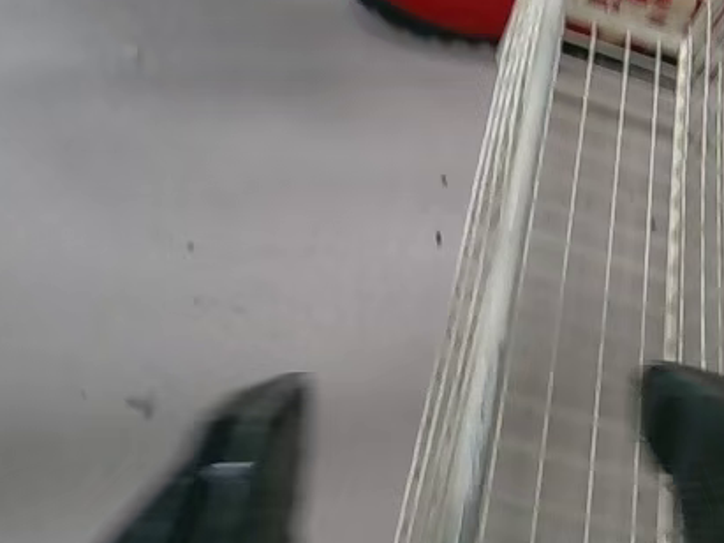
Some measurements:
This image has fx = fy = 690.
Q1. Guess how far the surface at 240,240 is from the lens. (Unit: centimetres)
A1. Around 20.8 cm.

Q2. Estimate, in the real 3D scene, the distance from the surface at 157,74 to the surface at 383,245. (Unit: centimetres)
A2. Around 9.6 cm.

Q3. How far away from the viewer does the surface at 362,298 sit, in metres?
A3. Around 0.202 m.

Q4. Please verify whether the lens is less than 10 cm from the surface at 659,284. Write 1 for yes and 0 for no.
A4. 0

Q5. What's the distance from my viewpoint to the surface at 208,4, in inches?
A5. Around 10.1 in.

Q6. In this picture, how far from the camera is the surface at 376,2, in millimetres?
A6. Around 267 mm.

